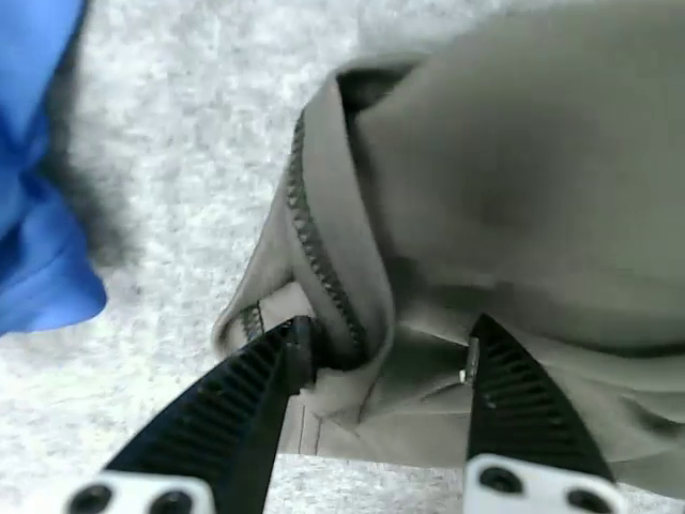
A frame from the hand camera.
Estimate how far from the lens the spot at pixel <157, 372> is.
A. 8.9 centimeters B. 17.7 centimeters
B. 17.7 centimeters

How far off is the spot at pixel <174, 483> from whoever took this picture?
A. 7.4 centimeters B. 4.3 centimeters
A. 7.4 centimeters

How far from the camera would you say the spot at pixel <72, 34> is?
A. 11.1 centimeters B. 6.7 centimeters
A. 11.1 centimeters

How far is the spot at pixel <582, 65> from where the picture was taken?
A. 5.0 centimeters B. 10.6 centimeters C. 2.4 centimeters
B. 10.6 centimeters

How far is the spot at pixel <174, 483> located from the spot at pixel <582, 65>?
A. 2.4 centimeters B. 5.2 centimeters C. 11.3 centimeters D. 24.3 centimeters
C. 11.3 centimeters

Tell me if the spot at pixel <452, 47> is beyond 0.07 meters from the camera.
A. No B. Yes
B. Yes

